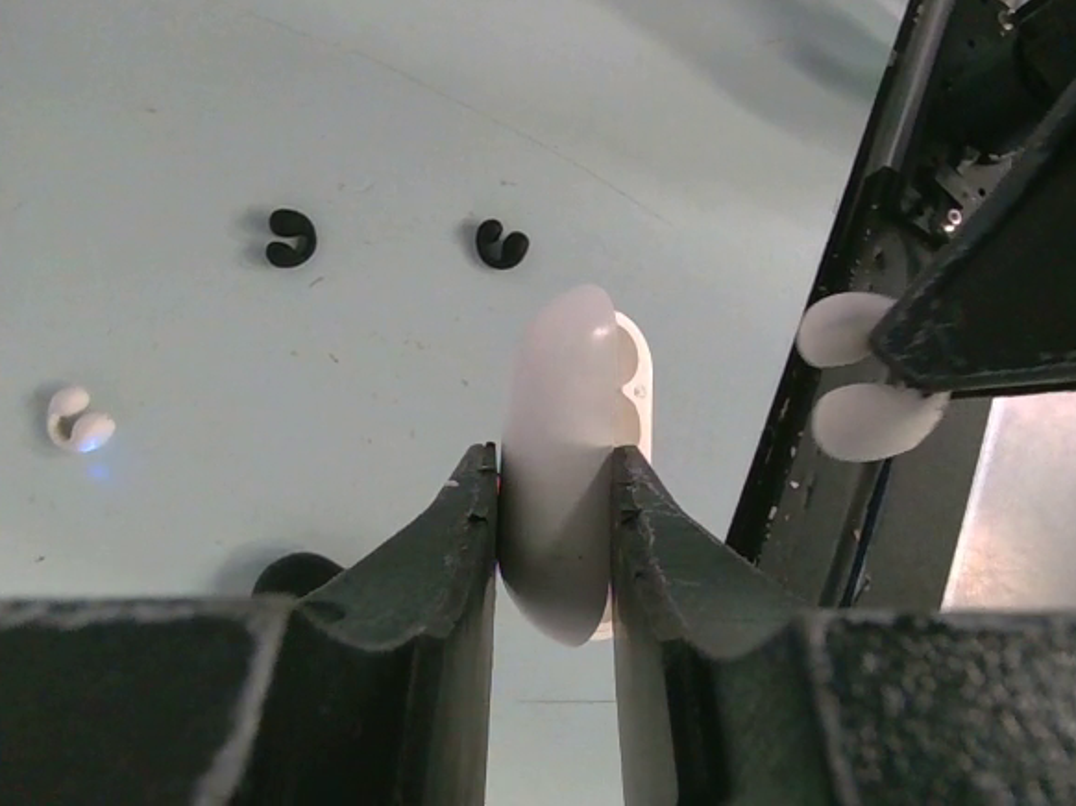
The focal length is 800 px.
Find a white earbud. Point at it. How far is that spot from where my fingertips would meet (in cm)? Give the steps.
Where the fingertips would meet: pixel (561, 465), depth ~ 14.9 cm
White earbud: pixel (82, 427), depth ~ 32.5 cm
Forward = object depth - fingertip depth = 32.5 - 14.9 = 17.6 cm
Right of the fingertips ~ -19.9 cm
Down from the fingertips ~ 0.8 cm
Total distance = sqrt(forward**2 + right**2 + down**2) = sqrt(17.6**2 + (-19.9)**2 + 0.8**2) = 26.6 cm
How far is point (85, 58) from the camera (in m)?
0.360
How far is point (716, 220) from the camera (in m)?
0.455
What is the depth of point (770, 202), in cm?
46.9
